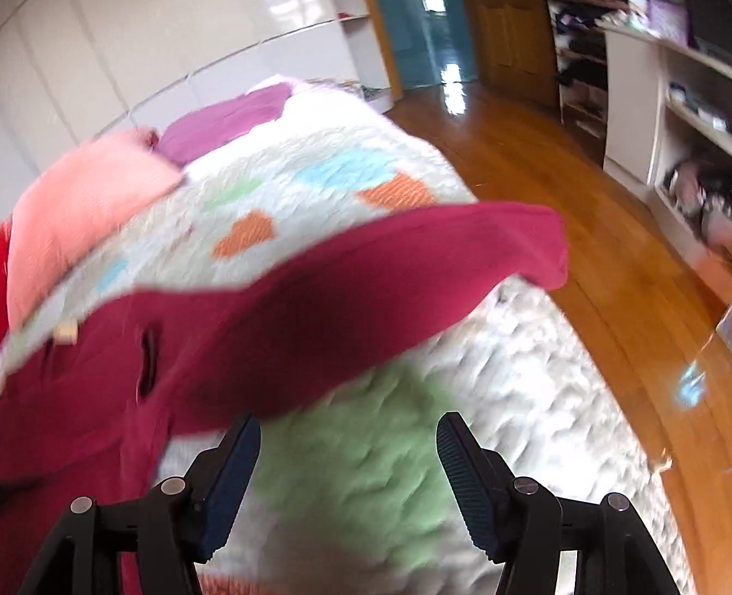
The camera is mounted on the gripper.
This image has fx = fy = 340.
Q: Are the camera and the wooden floor at (587, 218) separated by more than 60 inches? Yes or no?
A: No
Q: Are the camera and pixel (137, 508) separated by more than 6 inches? Yes or no?
A: No
Q: Are the camera and pixel (431, 90) separated by more than 70 inches? Yes or no?
A: Yes
Q: Are the camera and pixel (473, 96) separated by more than 40 inches? Yes or no?
A: Yes
Q: Are the camera and pixel (592, 152) separated by more than 95 inches? Yes or no?
A: No
Q: Are the camera and pixel (437, 568) separated by more than 2 inches? Yes or no?
A: Yes
Q: Find the depth of pixel (121, 196). Tell me briefly.
A: About 16.4 inches from the camera.
Q: How far does the camera sit from pixel (242, 581)? Tell me briefly.
A: Somewhere near 3.9 inches.
